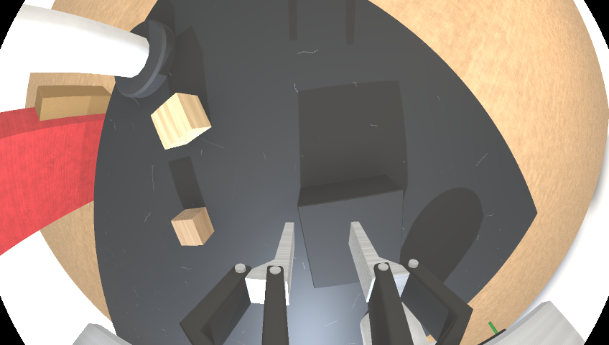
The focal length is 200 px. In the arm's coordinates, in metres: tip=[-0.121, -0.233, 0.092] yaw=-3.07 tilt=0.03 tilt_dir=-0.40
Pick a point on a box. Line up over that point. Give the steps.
Box: pixel (334, 221)
Where the gripper would land: (320, 215)
Error right in the picture: about 0.010 m
Error up in the picture: about -0.004 m
Picture right, in the arm's axes = (cos(yaw), sin(yaw)) = (cos(-3.07), sin(-3.07)) = (-0.997, -0.072)
Picture up, in the arm's axes = (-sin(yaw), cos(yaw)) = (0.072, -0.997)
Move = error right * picture right + error up * picture up = 0.010 * (-0.997, -0.072) + (-0.004) * (0.072, -0.997) = (-0.010, 0.003) m
Goal = tip + move = (-0.121, -0.233) + (-0.010, 0.003) = (-0.131, -0.230) m
Distance to move = sqrt((-0.010)^2 + 0.003^2) = 0.010 m
Lined up to begin with (within 0.02 m)? 0.010 < 0.02, so yes
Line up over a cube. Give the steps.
Cube: pixel (193, 226)
Where the gripper would land: (320, 215)
Error right in the picture: about -0.120 m
Error up in the picture: about -0.025 m
Picture right, in the arm's axes = (cos(yaw), sin(yaw)) = (cos(-3.07), sin(-3.07)) = (-0.997, -0.072)
Picture up, in the arm's axes = (-sin(yaw), cos(yaw)) = (0.072, -0.997)
Move = error right * picture right + error up * picture up = -0.120 * (-0.997, -0.072) + (-0.025) * (0.072, -0.997) = (0.118, 0.034) m
Goal = tip + move = (-0.121, -0.233) + (0.118, 0.034) = (-0.003, -0.199) m
Distance to move = sqrt(0.118^2 + 0.034^2) = 0.123 m
Lined up to begin with (within 0.02 m)? 0.123 >= 0.02, so no
